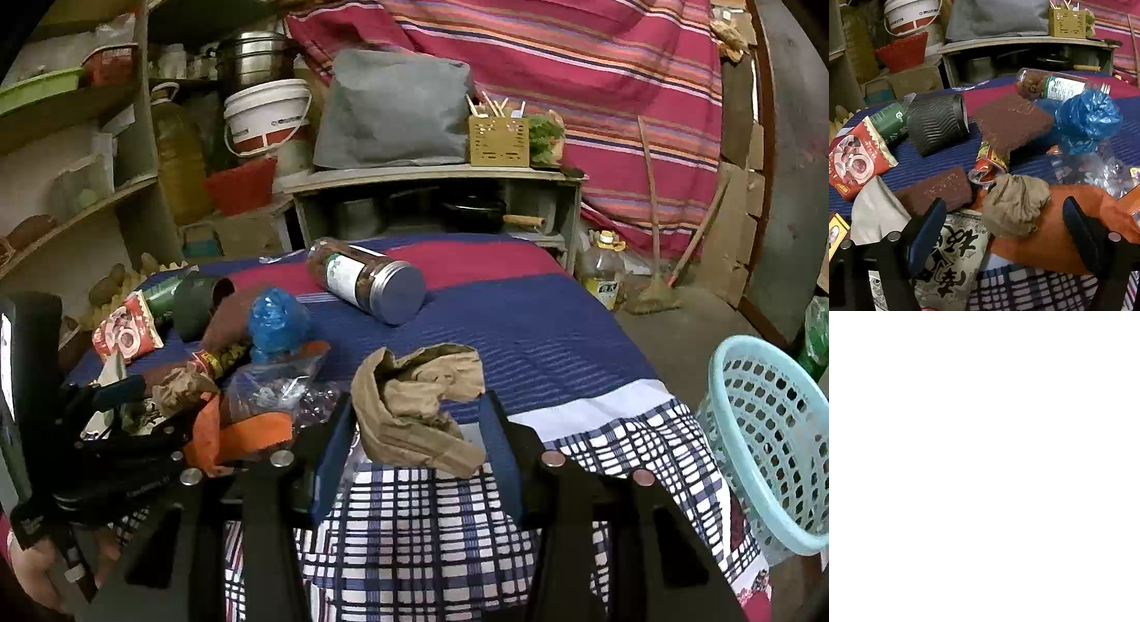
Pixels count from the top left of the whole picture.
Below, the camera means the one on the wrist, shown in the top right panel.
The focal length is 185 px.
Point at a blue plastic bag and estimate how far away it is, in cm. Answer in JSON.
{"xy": [1086, 118], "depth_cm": 13.4}
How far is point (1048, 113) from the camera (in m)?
0.174
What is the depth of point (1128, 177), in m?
0.154
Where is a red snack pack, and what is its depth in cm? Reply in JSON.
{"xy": [855, 162], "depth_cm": 18.1}
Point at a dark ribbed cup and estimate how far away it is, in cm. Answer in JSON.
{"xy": [938, 127], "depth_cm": 21.0}
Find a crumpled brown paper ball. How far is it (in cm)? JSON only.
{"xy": [1015, 204], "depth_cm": 10.6}
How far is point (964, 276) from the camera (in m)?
0.097
